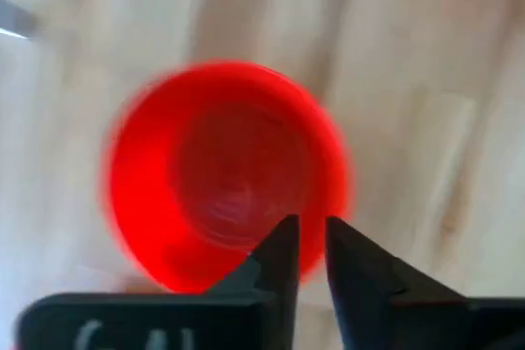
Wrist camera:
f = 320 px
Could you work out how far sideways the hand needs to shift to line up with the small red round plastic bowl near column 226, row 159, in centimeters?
4.7 centimeters left

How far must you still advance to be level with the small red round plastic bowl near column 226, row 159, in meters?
0.082 meters

